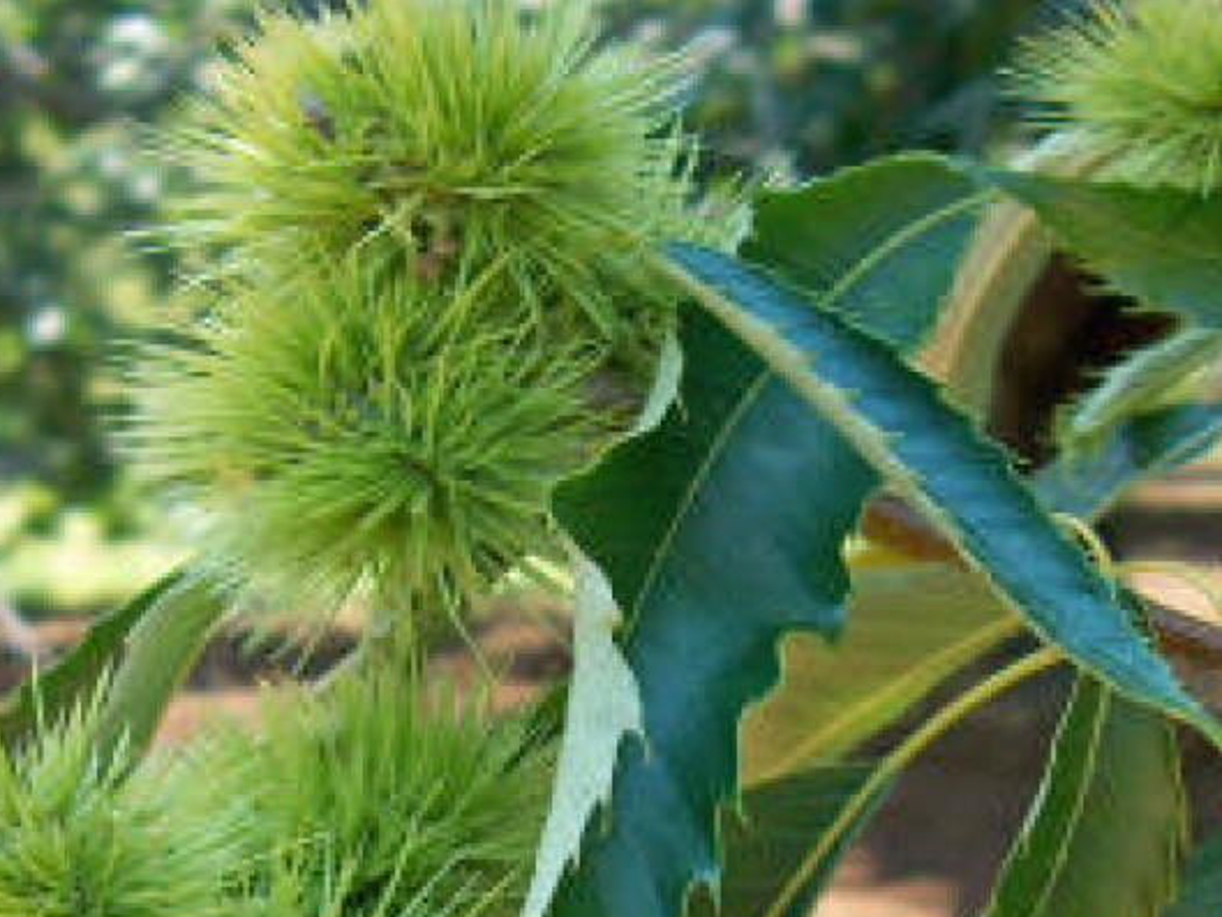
What distance is the long narrow leaf @ (941, 472) from the camera at? Report lengths in cm. Just the number. -> 43.0
I need to know if the serrated green leaf @ (694, 675) is closer than 20 centimetres to the camera. -> No.
What depth would a depth sensor at the camera report for the pale green husk @ (449, 158)? Report lengths in cm. Just the number. -> 46.8
How far from the long narrow leaf @ (941, 472) is pixel (717, 550)? Report lengths in cm. Just the number. -> 3.4
Could you estimate how far pixel (592, 209) is from the camera? Report lengths in cm. Just the number. -> 47.4
How far is pixel (527, 377) from me, looking through this camera? Report lengths in cm. Just the number. -> 47.1
